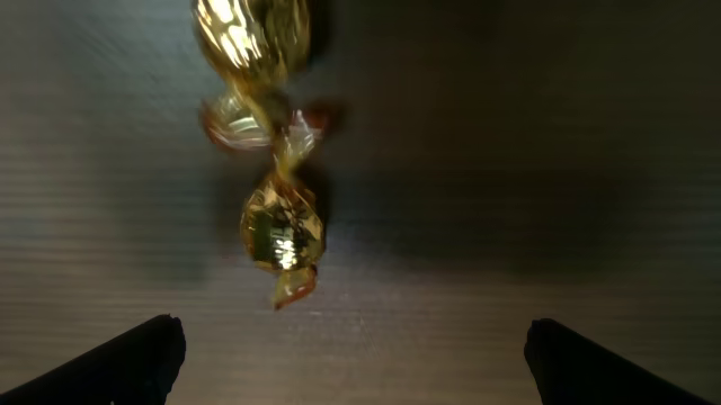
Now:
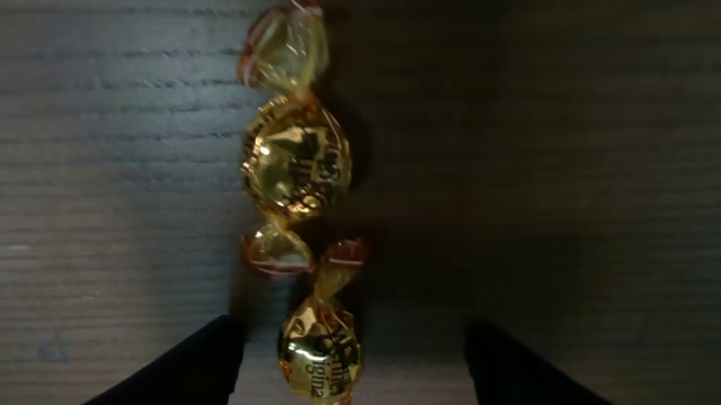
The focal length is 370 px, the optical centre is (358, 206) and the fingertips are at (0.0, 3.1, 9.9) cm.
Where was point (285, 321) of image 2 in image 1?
[247, 197]
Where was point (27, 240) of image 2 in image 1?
out of view
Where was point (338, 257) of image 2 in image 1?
[296, 124]
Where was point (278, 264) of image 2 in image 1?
[239, 135]
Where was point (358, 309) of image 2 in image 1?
[321, 192]
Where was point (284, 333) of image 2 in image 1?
[245, 207]
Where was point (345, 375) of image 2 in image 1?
[304, 248]
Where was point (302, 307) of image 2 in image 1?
[263, 182]
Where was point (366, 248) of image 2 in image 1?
[326, 114]
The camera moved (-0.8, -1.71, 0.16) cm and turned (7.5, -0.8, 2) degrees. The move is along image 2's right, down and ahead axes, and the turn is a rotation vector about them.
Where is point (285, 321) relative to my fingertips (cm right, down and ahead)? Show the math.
Same point in image 1: (247, 197)
Lens distortion: small
Without the rotation = (247, 197) rotated by (-7.5, 0.8, -2) degrees = (253, 249)
Disparity in y = 249 - 321 = -72 px
Pixels from centre = 249 - 206 = 43 px
Depth = (focal length * move down - pixels from centre * move ahead) / disparity = (370 * (-1.71) - 43 * 0.16) / (-72) = (-632.7 - 6.88) / (-72) = -639.58 / (-72) = 8.9 cm
Right of the camera = (x - centre x) * depth / focal length = (285 - 358) * 8.9 / 370 = -1.8 cm
Down from the camera = (y - centre y) * depth / focal length = (321 - 206) * 8.9 / 370 = 2.8 cm
From the fingertips = (right, down, depth) - fingertips = (-1.8, 2.8, 8.9) - (0.0, 3.1, 9.9) = (-1.8, -0.3, -1.0) cm
Is that point where the fingertips would close? yes
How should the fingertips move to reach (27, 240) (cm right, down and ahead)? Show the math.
Same point in image 1: out of view, so can't triangulate
Depth ~ 8.7 cm
Right of the camera = (x - centre x) * depth / focal length = (27 - 358) * 8.7 / 370 = -7.8 cm
Down from the camera = (y - centre y) * depth / focal length = (240 - 206) * 8.7 / 370 = 0.8 cm
From the fingertips = (right, down, depth) - fingertips = (-7.8, 0.8, 8.7) - (0.0, 3.1, 9.9) = (-7.8, -2.3, -1.2) cm
Is that point where the fingertips would close? no
